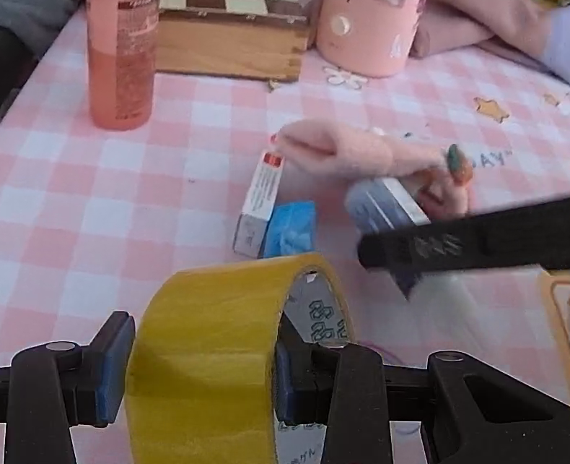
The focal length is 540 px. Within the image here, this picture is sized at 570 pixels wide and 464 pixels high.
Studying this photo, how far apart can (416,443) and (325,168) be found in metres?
0.15

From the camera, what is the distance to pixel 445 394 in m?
0.09

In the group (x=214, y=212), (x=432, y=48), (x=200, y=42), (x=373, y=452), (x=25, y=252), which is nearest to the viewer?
(x=373, y=452)

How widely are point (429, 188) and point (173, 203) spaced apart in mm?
146

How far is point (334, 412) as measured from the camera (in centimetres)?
8.0

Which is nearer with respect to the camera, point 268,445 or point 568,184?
point 268,445

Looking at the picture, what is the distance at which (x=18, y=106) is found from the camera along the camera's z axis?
32.7cm

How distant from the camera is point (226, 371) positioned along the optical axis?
0.12 metres

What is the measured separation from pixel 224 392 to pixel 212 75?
322 mm

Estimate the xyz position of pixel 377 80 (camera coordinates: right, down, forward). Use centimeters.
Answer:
(8.1, -12.6, 44.2)

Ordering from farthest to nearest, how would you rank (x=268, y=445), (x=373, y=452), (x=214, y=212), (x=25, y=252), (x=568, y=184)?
(x=568, y=184)
(x=214, y=212)
(x=25, y=252)
(x=268, y=445)
(x=373, y=452)

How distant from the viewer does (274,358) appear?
0.378ft

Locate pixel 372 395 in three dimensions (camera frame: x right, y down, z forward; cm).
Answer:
(1.5, 2.7, 8.5)

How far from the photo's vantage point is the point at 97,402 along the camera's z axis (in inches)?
3.57

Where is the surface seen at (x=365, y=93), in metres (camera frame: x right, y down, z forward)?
(0.067, -0.110, 0.424)

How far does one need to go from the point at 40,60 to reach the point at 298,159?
0.23 meters

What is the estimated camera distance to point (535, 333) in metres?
0.29

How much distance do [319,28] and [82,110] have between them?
8.55 inches

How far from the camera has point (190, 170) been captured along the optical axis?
0.32 meters

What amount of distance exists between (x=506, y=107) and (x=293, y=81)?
21.1 cm

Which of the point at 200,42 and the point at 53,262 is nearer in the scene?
the point at 53,262

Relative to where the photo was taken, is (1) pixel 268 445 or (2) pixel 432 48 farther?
(2) pixel 432 48

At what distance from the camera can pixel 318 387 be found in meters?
0.10
